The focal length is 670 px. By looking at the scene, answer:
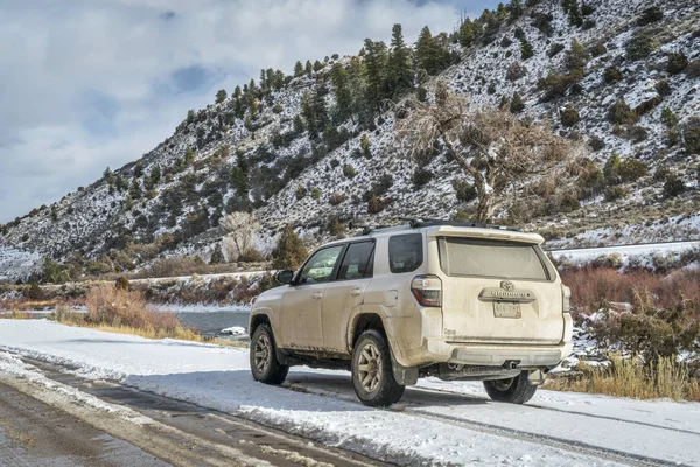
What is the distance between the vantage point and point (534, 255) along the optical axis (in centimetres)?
742

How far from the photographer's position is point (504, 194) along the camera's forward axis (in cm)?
1739

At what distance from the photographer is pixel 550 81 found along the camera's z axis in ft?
208

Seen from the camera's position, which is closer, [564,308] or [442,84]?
[564,308]

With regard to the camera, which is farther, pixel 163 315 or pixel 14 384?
pixel 163 315

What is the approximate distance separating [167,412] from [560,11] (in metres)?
81.1

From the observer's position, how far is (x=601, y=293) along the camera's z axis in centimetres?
2067

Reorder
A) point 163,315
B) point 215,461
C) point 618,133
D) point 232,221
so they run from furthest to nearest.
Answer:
point 232,221 > point 618,133 > point 163,315 > point 215,461

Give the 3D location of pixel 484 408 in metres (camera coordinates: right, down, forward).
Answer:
(1.47, 1.91, 7.34)

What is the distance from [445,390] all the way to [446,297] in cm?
276

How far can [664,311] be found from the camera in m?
11.2

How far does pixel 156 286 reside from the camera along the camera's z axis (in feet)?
164

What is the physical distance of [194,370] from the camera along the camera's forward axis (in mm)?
10883

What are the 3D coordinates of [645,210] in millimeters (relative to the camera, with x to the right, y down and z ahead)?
(16138, -1241, 36594)

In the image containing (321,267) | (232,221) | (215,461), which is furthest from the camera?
(232,221)

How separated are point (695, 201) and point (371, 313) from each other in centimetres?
3324

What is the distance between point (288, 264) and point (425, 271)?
1137 inches

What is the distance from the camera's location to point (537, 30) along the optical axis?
3056 inches

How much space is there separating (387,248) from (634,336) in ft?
17.9

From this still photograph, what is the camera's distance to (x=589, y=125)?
53.8 metres

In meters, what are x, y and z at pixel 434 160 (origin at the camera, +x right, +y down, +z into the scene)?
(8.29, -7.15, 65.75)

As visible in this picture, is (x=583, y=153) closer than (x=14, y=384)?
No

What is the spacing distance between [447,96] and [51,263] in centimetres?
7160
